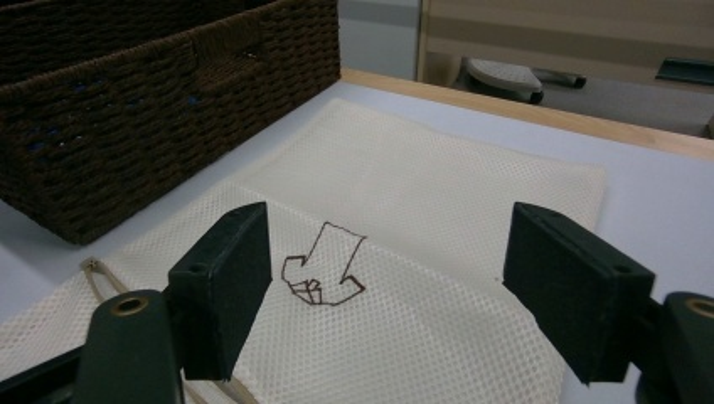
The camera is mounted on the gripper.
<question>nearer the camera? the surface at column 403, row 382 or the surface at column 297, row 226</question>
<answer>the surface at column 403, row 382</answer>
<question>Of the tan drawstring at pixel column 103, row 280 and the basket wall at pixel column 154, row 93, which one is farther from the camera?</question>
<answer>the basket wall</answer>
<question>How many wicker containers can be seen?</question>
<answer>One</answer>
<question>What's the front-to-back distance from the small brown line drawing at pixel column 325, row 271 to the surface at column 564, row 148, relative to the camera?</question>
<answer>about 0.114 meters</answer>
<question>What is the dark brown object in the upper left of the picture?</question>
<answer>It is a woven basket.</answer>
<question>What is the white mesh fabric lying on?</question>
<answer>A table</answer>
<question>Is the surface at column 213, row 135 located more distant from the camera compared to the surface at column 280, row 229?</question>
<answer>yes</answer>
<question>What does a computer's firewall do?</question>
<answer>It monitors network traffic and blocks connections that aren't allowed.</answer>
